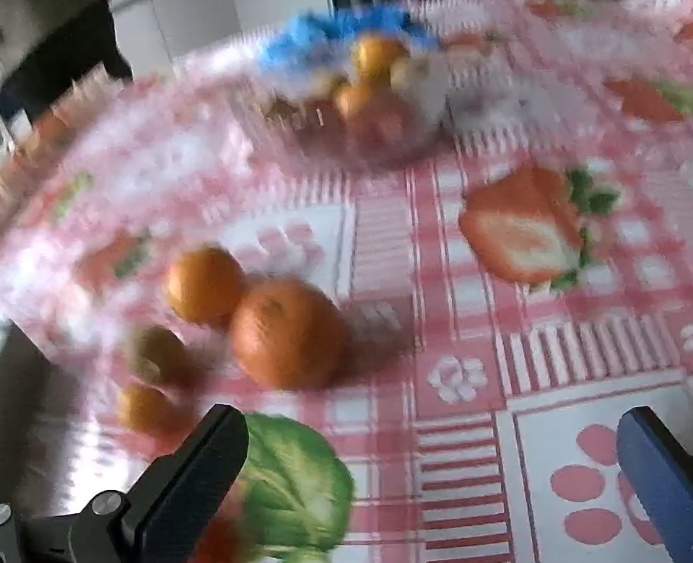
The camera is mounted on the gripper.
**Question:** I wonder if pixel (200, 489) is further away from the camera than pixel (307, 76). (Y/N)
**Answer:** N.

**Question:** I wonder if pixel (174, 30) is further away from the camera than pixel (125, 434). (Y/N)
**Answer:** Y.

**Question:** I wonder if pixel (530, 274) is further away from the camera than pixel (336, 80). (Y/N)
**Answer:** N.

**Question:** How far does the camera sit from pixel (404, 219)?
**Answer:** 0.206 m.

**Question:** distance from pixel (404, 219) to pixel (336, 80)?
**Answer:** 0.127 m.

